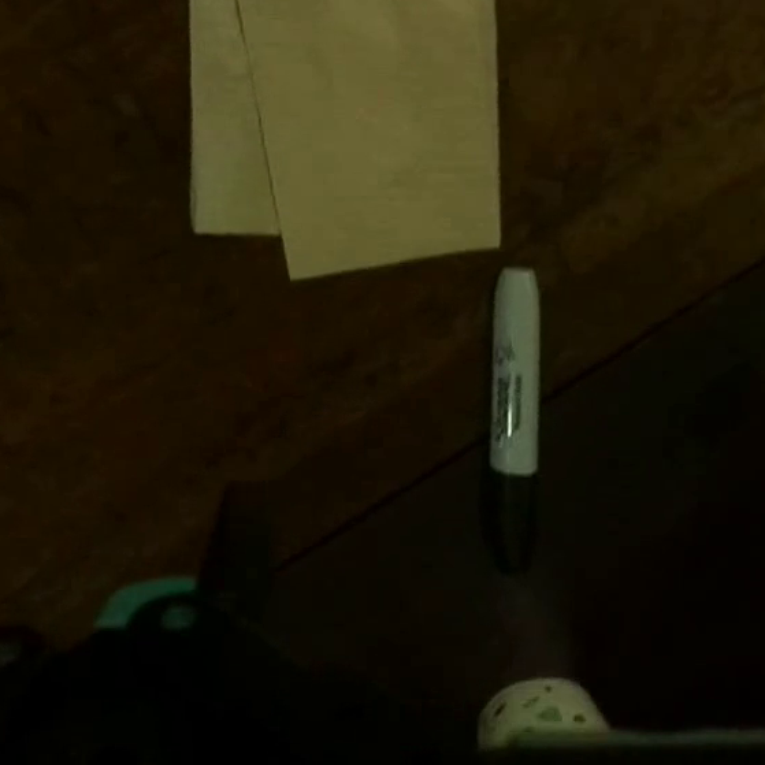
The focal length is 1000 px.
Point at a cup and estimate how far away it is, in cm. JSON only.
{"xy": [546, 705], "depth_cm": 46.4}
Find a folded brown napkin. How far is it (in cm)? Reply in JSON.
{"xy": [370, 82], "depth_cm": 37.9}
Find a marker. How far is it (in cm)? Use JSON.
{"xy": [515, 374], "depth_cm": 41.6}
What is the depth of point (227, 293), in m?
0.406
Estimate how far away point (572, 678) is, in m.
0.480
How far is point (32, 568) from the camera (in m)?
0.443
